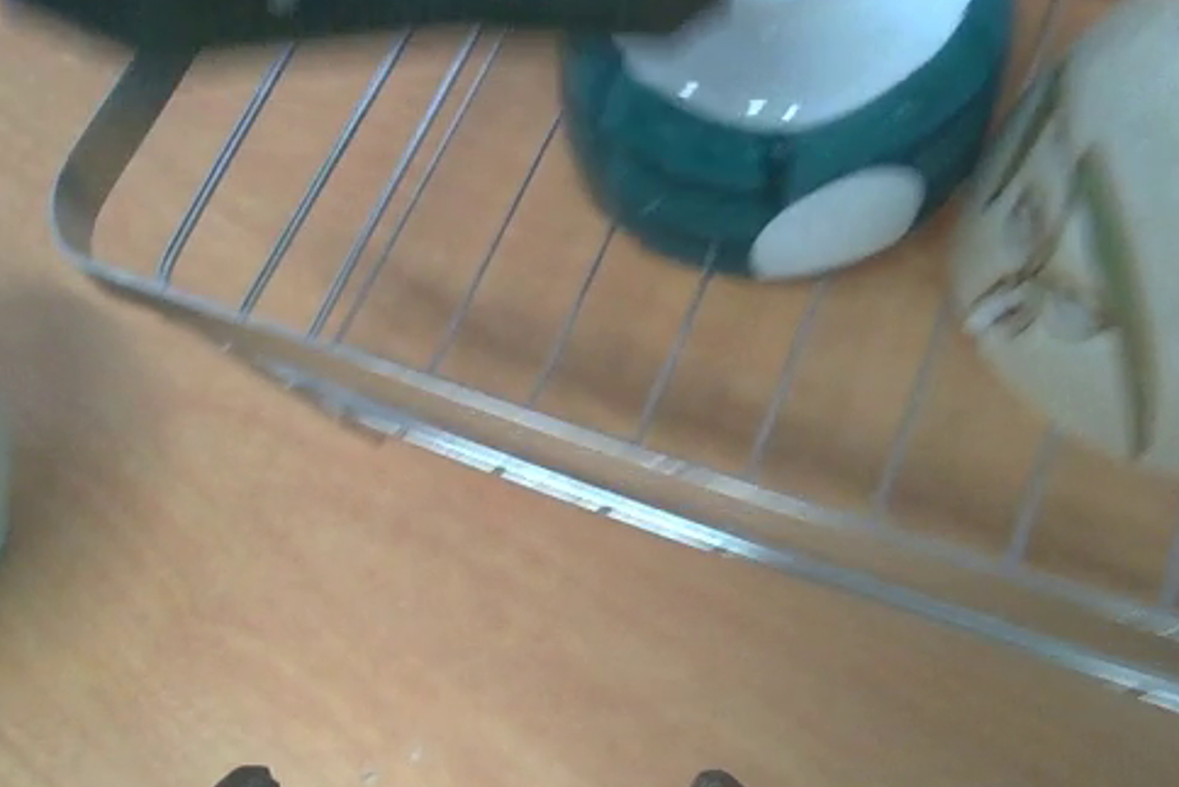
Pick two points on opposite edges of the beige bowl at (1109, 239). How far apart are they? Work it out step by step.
True size: about 9.0 cm
Opposite edges: (1108, 13), (1108, 449)
Size in the image = 449 - 13 = 436 px
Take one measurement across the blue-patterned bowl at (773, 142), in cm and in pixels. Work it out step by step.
True size: about 9.8 cm
Opposite edges: (563, 91), (997, 91)
Size in the image = 997 - 563 = 434 px
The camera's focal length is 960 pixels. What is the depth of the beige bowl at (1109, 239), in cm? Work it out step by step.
Distance from the camera = focal length * true size / size in the image = 960 * 9.0 / 436 = 19.8 cm
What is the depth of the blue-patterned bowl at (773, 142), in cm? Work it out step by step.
Distance from the camera = focal length * true size / size in the image = 960 * 9.8 / 434 = 21.7 cm
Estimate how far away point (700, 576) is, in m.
0.247
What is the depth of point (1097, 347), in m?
0.190
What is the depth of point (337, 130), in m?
0.334
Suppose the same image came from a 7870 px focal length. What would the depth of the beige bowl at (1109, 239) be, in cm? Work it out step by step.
Distance from the camera = focal length * true size / size in the image = 7870 * 9.0 / 436 = 162.5 cm
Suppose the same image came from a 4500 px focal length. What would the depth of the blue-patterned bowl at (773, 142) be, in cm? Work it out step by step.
Distance from the camera = focal length * true size / size in the image = 4500 * 9.8 / 434 = 101.6 cm
